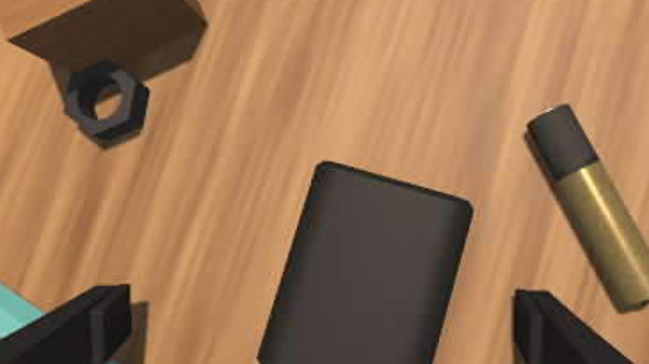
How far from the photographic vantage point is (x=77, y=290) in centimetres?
17.0

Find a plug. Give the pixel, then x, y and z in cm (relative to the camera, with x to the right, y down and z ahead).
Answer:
[363,297], at (0.8, 2.2, 13.4)

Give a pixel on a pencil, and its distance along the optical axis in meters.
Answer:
(15, 311), 0.162 meters

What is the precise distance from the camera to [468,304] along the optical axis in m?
0.154

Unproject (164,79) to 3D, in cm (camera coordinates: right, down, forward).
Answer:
(-3.9, -2.5, 17.2)

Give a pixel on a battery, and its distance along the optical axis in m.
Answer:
(598,206), 0.141 m

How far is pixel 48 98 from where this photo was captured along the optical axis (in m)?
0.177

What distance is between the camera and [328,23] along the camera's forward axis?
167 mm

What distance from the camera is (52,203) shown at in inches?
6.82

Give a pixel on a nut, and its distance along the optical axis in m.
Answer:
(88,96), 0.171 m

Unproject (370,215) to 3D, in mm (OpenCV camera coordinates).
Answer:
(9, 7, 136)

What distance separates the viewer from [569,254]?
15.1 cm

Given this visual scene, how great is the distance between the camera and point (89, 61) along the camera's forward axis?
165 mm

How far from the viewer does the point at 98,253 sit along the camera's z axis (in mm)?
170
